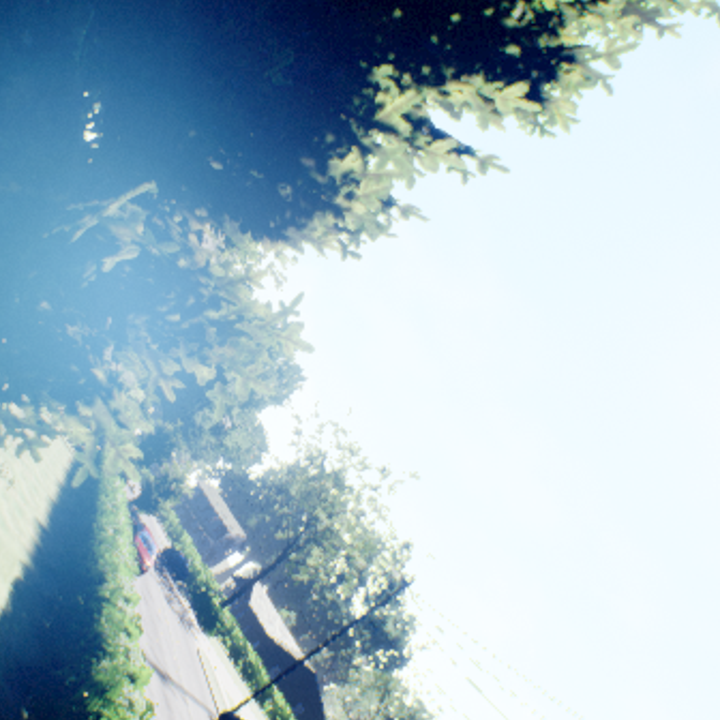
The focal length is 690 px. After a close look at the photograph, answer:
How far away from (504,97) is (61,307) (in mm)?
9963

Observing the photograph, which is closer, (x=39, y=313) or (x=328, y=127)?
(x=328, y=127)

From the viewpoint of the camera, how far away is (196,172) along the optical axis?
1319cm

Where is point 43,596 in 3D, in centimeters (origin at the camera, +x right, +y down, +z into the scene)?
(-749, 559, 1515)

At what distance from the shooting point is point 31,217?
399 inches

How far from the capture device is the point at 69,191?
1069 centimetres

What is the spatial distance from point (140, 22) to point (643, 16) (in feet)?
44.1

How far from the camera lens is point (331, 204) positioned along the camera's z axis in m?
13.1

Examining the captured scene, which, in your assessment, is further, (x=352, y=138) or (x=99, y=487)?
(x=99, y=487)

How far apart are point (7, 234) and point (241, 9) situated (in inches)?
268

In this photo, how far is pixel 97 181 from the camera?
43.0 ft

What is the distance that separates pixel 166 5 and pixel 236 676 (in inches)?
2427

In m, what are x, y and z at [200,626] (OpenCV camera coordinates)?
(-13.20, 21.43, 54.15)

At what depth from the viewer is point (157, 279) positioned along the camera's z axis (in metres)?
12.6

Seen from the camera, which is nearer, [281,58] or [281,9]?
[281,58]

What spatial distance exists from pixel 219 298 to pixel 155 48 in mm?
4646

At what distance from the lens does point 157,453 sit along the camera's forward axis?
54915 millimetres

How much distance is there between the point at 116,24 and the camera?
37.3 ft

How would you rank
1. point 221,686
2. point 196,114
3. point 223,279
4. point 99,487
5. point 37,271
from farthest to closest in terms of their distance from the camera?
1. point 221,686
2. point 99,487
3. point 223,279
4. point 196,114
5. point 37,271

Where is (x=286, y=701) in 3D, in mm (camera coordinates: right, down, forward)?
(-8867, 37745, 76478)

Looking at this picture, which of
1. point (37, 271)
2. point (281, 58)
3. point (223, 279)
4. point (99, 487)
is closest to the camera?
point (37, 271)

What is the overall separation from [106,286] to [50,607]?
7.71 meters

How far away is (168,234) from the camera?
15.1 m
